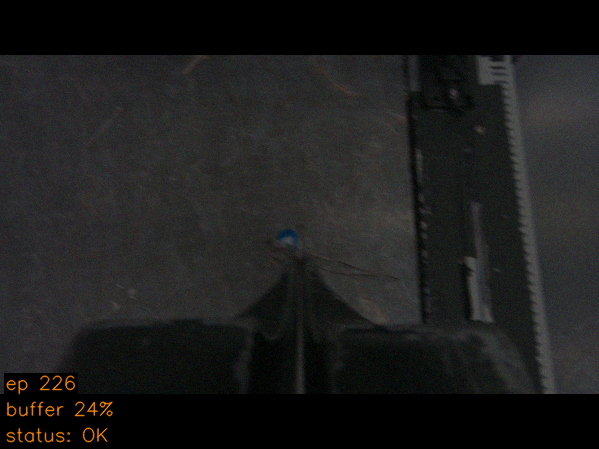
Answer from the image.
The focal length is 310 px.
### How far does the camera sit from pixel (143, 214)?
about 37.1 centimetres

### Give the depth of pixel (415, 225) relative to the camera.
about 36.2 centimetres

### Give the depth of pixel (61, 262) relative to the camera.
about 36.4 centimetres

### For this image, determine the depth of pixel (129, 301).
about 35.3 centimetres

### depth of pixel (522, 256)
about 34.2 centimetres

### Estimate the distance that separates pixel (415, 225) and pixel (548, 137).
about 19.5 centimetres

